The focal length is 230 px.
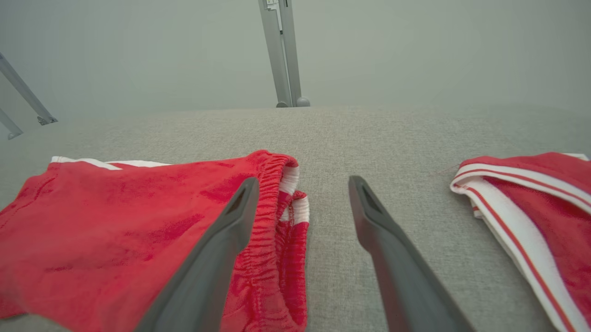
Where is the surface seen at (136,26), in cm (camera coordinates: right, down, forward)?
(-42.6, -37.9, 59.7)

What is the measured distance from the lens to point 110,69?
69.6 cm

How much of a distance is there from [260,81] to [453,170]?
554 millimetres

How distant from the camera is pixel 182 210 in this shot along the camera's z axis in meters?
0.176

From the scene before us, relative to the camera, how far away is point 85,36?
637 mm

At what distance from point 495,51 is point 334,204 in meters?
0.601

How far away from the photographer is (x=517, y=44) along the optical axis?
479 millimetres

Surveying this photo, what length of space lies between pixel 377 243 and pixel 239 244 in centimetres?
4.8

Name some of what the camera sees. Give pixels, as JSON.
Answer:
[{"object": "waistband", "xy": [277, 221]}]

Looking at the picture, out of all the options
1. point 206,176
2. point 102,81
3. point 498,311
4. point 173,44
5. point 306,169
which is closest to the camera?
point 498,311

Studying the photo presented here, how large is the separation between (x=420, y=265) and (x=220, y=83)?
2.320 feet

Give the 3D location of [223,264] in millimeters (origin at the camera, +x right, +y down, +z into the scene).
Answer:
(-22, 30, 69)

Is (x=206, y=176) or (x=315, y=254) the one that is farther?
(x=206, y=176)

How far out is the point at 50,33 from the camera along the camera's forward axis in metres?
0.645

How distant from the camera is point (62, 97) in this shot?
0.805 m

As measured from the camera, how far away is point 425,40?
0.514m

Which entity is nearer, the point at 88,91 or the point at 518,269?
the point at 518,269

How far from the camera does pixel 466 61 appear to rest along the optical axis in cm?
52.3
